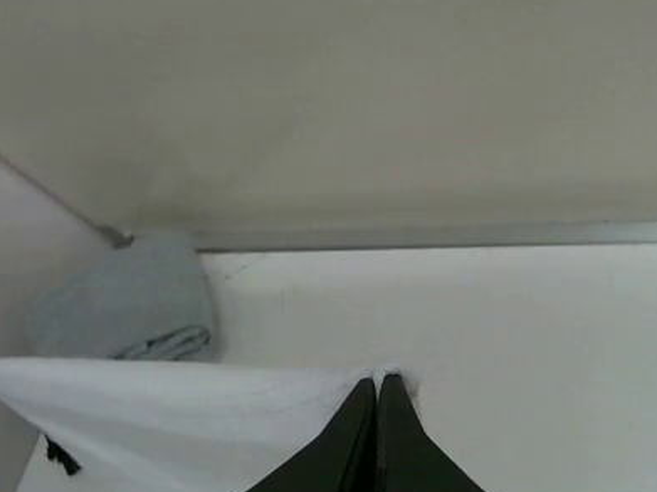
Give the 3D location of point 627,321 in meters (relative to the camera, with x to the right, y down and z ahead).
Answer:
(0.246, 0.061, 0.517)

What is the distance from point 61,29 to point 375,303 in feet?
1.179

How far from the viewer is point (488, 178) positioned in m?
0.589

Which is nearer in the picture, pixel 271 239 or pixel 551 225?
pixel 551 225

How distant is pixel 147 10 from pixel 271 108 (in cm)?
12.2

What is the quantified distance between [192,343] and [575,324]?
0.373 metres

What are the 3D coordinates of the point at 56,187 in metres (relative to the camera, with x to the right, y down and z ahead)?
(-0.342, -0.072, 0.887)

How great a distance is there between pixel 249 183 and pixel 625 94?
40.5 cm

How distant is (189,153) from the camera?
0.709 m

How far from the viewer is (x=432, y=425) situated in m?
0.554

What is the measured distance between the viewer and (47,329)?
0.767 metres

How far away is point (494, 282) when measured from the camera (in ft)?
1.965

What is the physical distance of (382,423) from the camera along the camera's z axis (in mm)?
112

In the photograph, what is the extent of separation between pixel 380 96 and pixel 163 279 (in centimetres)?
32.9

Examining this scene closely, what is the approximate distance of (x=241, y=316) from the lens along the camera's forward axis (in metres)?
0.734

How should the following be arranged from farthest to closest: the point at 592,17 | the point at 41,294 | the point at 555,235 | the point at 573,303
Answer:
the point at 41,294
the point at 555,235
the point at 573,303
the point at 592,17

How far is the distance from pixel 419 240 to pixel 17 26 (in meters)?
0.400

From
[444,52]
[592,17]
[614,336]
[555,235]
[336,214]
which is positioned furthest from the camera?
[336,214]

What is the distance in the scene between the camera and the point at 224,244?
81.8 centimetres

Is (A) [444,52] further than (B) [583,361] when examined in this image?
No

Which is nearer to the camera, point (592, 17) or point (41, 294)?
point (592, 17)

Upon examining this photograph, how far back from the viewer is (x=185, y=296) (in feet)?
2.329

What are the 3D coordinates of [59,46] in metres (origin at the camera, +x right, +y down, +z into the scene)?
(-0.228, -0.169, 0.609)
